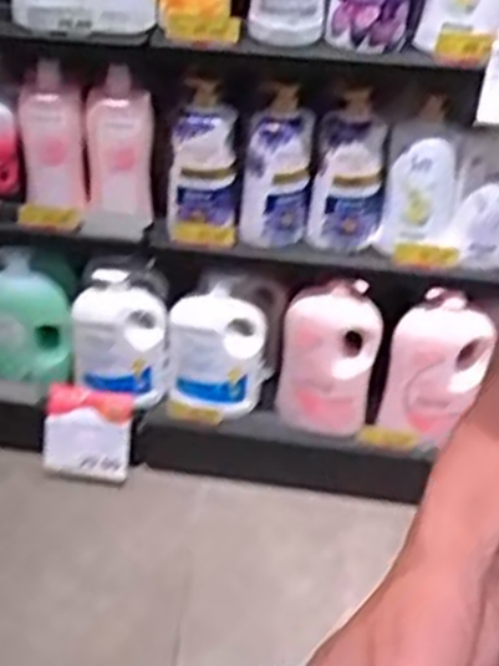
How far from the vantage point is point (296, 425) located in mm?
1712

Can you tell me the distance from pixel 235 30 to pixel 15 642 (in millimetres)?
962

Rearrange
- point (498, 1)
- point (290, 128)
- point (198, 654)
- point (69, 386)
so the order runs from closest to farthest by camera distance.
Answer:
1. point (498, 1)
2. point (290, 128)
3. point (198, 654)
4. point (69, 386)

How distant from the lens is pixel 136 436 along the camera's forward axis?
171.2cm

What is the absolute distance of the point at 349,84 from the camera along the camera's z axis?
1388mm

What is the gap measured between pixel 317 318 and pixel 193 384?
0.25 m

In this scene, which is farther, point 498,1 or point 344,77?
point 344,77

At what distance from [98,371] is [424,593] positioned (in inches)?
50.61

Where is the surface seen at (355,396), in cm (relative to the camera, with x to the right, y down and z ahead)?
(17.2, 10.3, 164.6)

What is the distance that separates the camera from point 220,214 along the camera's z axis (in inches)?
58.34

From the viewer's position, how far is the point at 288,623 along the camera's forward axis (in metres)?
1.57

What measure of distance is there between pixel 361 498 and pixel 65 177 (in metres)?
0.75

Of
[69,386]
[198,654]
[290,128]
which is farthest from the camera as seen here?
[69,386]

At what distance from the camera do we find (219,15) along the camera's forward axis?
125.6cm

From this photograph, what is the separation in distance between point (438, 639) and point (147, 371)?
4.235 feet

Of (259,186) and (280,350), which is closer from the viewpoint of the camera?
(259,186)

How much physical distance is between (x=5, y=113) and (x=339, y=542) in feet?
2.92

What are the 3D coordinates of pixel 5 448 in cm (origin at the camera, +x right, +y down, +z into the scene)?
(-45.1, 21.5, 176.2)

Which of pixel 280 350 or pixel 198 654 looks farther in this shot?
pixel 280 350

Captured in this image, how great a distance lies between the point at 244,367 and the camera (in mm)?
1641

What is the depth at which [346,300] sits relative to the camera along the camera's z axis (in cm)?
153.7

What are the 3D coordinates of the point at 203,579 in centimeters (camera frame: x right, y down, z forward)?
(-7.8, 40.0, 160.8)

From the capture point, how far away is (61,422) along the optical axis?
5.481 feet
